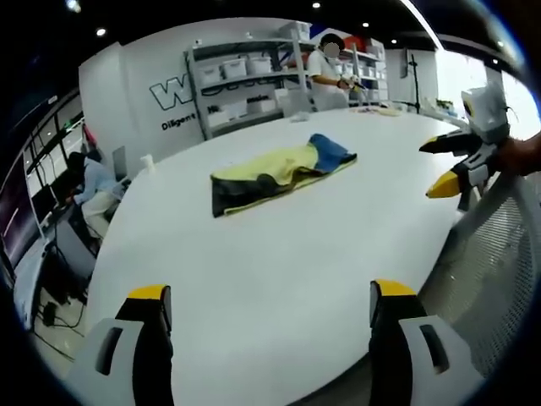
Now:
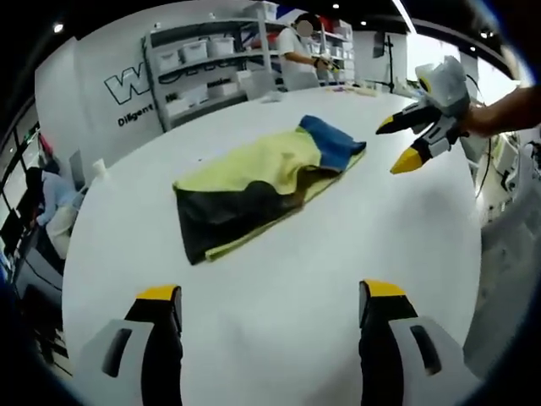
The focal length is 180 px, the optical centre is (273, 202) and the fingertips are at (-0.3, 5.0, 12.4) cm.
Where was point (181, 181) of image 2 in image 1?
[216, 173]
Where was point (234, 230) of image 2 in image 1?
[244, 200]
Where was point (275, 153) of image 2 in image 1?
[282, 158]
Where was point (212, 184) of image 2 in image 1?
[237, 176]
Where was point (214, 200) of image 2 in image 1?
[236, 184]
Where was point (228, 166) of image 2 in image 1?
[250, 166]
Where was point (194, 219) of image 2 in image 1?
[221, 193]
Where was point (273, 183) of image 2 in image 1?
[275, 176]
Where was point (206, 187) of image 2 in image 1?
[233, 177]
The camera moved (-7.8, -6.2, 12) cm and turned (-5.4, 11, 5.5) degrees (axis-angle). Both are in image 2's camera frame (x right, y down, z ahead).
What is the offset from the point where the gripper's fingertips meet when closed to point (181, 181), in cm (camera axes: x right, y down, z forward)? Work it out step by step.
Match in image 1: (216, 173)
Lens distortion: small
Without the rotation = (216, 173) rotated by (5.4, -11, -5.5) degrees = (170, 160)
Disparity in y = 160 - 181 = -21 px
Pixels from centre = 160 - 202 = -42 px
Depth = (focal length * move down - pixels from centre * move ahead) / disparity = (180 * (-6.2) - (-42) * 12) / (-21) = (-1116 - (-504)) / (-21) = -612 / (-21) = 29.1 cm
Right of the camera: about -16.7 cm
Down from the camera: about -3.8 cm
From the fingertips = (right, down, depth) - fingertips = (-16.7, -3.8, 29.1) - (-0.3, 5.0, 12.4) = (-16.4, -8.8, 16.7) cm
Would closing now pinch that exact spot? no
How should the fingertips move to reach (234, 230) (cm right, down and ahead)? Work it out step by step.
Match in image 1: (244, 200)
Lens distortion: small
Without the rotation = (244, 200) rotated by (5.4, -11, -5.5) degrees = (206, 187)
Disparity in y = 187 - 230 = -43 px
Pixels from centre = 187 - 202 = -15 px
Depth = (focal length * move down - pixels from centre * move ahead) / disparity = (180 * (-6.2) - (-15) * 12) / (-43) = (-1116 - (-180)) / (-43) = -936 / (-43) = 21.8 cm
Right of the camera: about -4.9 cm
Down from the camera: about 3.6 cm
From the fingertips = (right, down, depth) - fingertips = (-4.9, 3.6, 21.8) - (-0.3, 5.0, 12.4) = (-4.6, -1.4, 9.4) cm
Would closing now pinch that exact spot? no
